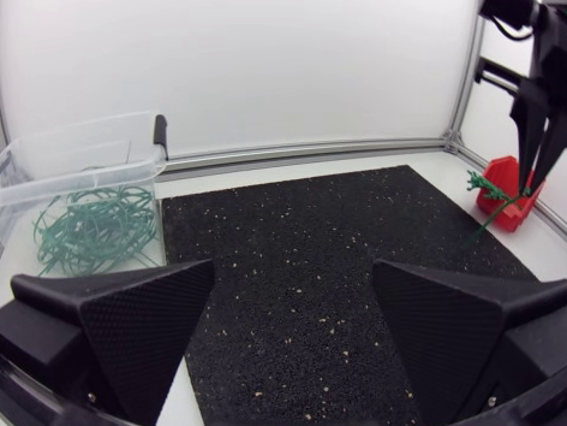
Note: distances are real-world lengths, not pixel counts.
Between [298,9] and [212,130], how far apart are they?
31.9 centimetres

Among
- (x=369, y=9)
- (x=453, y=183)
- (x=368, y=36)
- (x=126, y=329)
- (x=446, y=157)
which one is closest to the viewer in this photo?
(x=126, y=329)

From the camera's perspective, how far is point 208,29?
412mm

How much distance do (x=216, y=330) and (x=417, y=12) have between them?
2.773 feet

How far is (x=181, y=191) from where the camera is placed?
1.635 ft

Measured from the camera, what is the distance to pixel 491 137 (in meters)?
0.713

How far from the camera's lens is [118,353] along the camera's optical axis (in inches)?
2.06

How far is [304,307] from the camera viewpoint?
317 millimetres

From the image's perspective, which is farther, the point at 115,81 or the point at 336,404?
the point at 115,81

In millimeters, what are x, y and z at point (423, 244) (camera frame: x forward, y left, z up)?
(423, -239, -58)

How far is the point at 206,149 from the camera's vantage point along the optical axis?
0.565 m

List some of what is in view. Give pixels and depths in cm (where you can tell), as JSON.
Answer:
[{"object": "box", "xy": [511, 178], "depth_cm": 57.9}, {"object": "mat", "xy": [304, 238], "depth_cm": 41.6}, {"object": "tie", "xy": [501, 205]}, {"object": "bin", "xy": [40, 160]}]

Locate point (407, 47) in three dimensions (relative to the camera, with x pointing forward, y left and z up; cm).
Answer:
(59.4, -34.2, 45.2)

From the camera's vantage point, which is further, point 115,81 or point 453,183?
point 453,183

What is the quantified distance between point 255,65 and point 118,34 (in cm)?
28.7

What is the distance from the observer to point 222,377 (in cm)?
23.5

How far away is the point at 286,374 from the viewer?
24.6cm

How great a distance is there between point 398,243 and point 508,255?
0.267 meters
